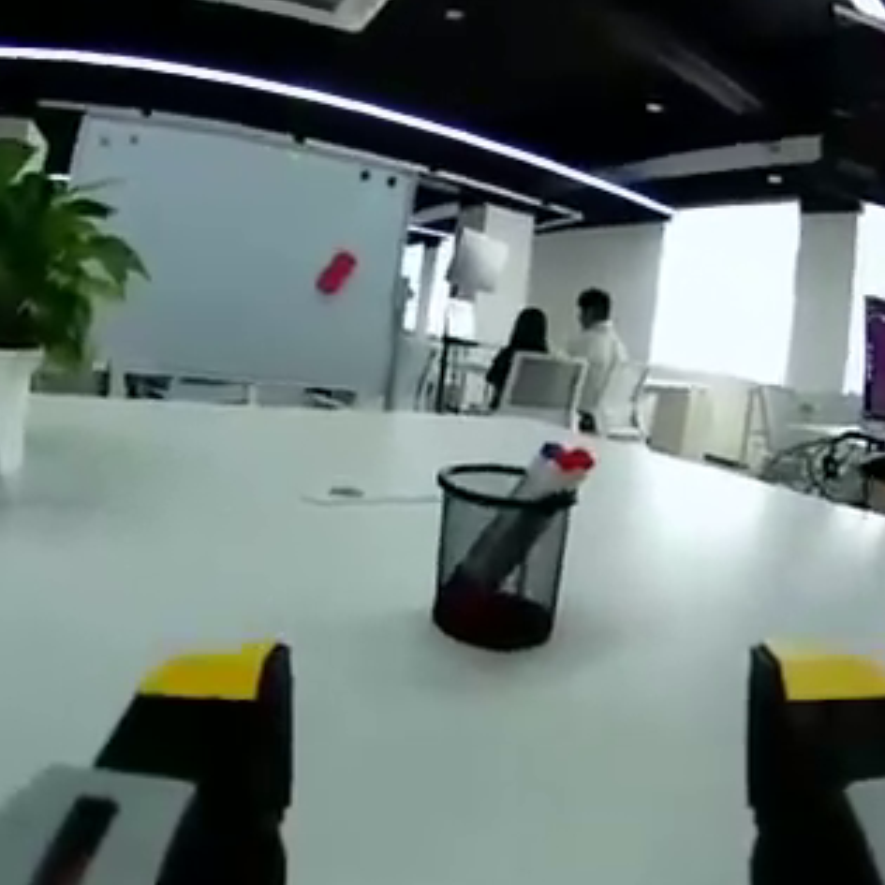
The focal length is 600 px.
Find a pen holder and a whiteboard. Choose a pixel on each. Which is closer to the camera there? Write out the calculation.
Pen holder: at (501, 552), depth ≈ 33.9 cm
Whiteboard: at (237, 217), depth ≈ 127.2 cm
Comparison: 33.9 < 127.2
Closer to the camera: pen holder
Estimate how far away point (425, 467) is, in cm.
81.9
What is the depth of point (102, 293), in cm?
54.2
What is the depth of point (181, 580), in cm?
35.8
